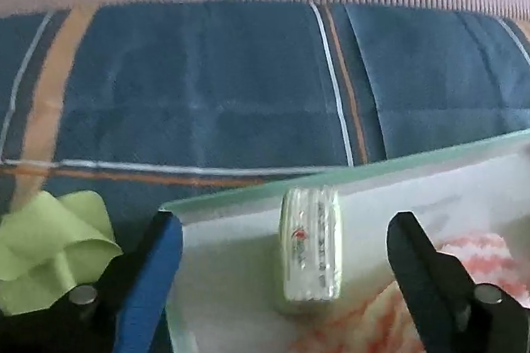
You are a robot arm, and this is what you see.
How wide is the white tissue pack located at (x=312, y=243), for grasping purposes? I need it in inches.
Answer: approximately 0.9 in
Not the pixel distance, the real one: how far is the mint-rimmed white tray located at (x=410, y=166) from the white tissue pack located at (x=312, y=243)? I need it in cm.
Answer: approximately 9.5 cm
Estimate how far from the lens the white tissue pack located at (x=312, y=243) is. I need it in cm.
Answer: approximately 14.1 cm
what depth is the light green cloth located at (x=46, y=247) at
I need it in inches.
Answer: approximately 5.4 in
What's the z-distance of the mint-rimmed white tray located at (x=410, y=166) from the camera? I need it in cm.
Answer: approximately 21.1 cm
